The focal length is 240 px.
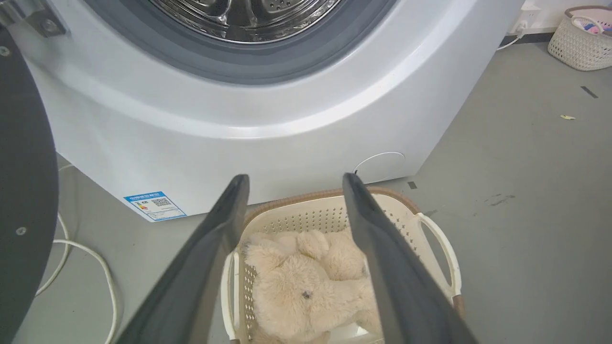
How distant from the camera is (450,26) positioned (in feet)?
0.876

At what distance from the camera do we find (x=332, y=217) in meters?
0.437

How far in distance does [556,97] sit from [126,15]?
3.798 ft

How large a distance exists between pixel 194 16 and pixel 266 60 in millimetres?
118

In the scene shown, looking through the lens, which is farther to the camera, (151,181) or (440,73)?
(151,181)

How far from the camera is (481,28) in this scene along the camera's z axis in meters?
0.270

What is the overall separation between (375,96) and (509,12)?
0.588ft

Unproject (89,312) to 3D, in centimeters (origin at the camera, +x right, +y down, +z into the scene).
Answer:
(-40.9, 28.2, 42.7)

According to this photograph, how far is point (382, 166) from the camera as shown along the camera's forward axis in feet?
1.601

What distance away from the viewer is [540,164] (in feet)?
1.933

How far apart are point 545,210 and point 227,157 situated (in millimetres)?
713

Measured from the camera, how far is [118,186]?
38.2cm

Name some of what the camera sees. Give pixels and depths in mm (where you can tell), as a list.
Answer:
- white cable (104, 265)
- basket (311, 217): 426 mm
- plush (296, 286): 298 mm

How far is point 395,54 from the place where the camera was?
301 mm

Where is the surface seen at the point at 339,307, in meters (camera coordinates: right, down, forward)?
(0.047, 0.179, 0.291)

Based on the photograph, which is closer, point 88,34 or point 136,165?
point 88,34

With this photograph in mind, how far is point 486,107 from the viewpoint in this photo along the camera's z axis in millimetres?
716
